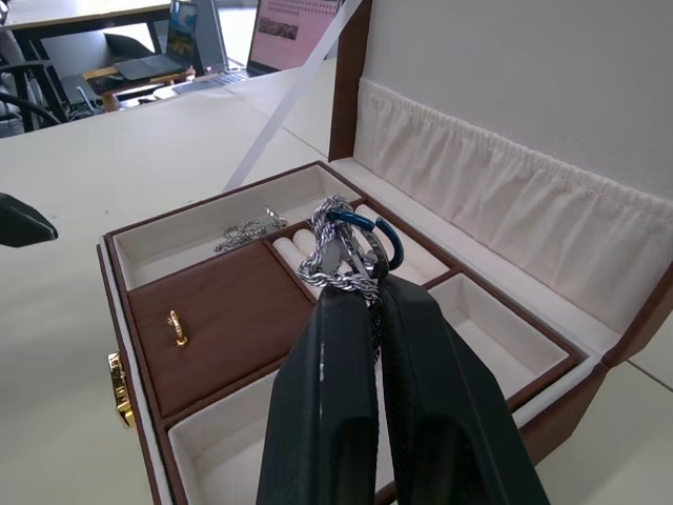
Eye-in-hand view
Compare the depth of pixel (635, 133) and pixel (21, 323). Which is farther?
Pixel (21, 323).
I want to know how far pixel (496, 83) is from the camera.
19.4cm.
Taking pixel (668, 447) as the closer one, how much farther is pixel (38, 352)?
6.5cm.
What's the distance from my viewpoint to pixel (665, 484)?
17.6cm.
the depth at pixel (303, 175)?
29.7cm.
How far is pixel (38, 352) from pixel (665, 484)?
33.8cm.
